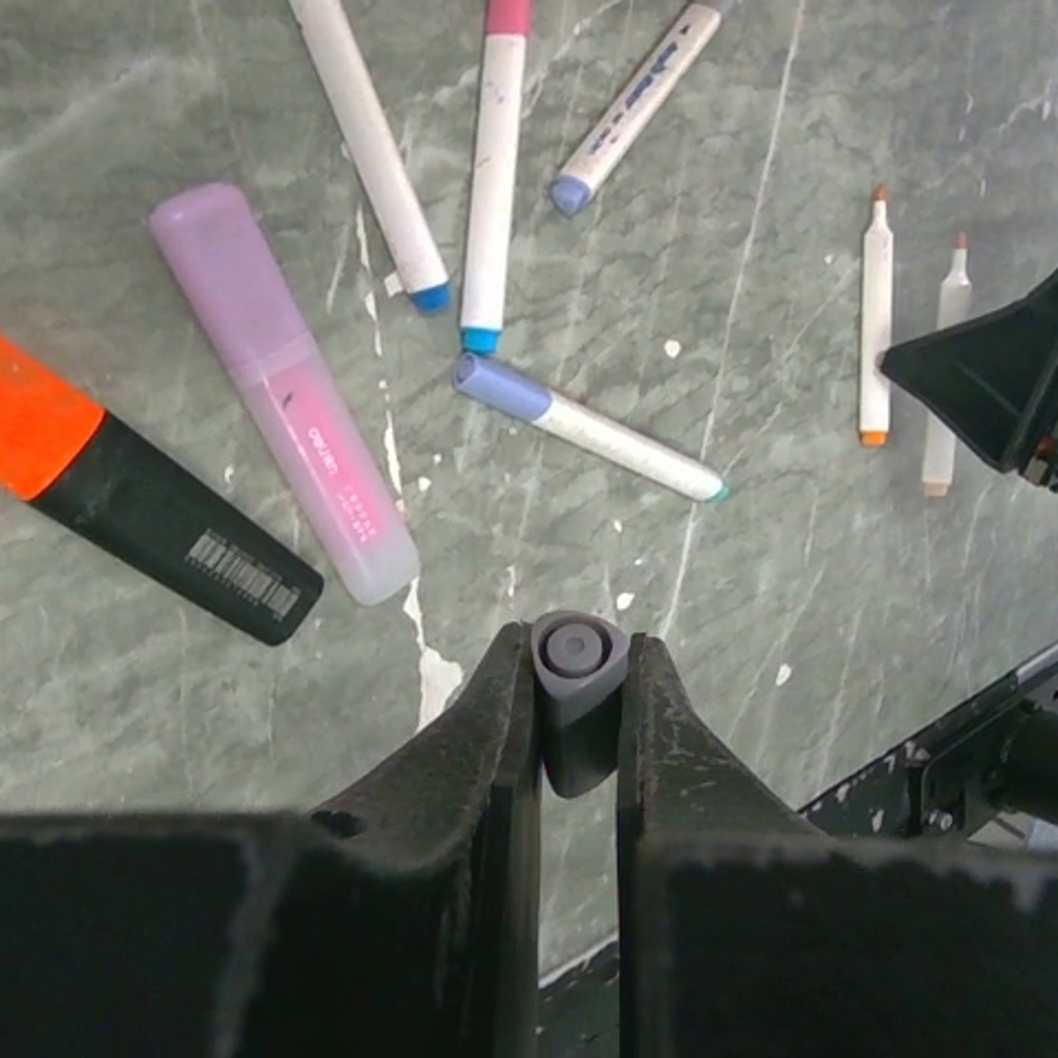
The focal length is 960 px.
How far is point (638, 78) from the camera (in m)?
0.32
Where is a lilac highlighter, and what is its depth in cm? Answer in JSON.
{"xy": [206, 230], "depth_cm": 22.4}
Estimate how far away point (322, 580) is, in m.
0.27
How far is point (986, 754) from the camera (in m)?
0.55
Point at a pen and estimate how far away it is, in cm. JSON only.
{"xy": [497, 148], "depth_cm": 28.1}
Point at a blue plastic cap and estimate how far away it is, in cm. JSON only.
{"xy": [569, 188], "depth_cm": 30.2}
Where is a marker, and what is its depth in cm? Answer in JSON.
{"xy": [490, 380], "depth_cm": 29.1}
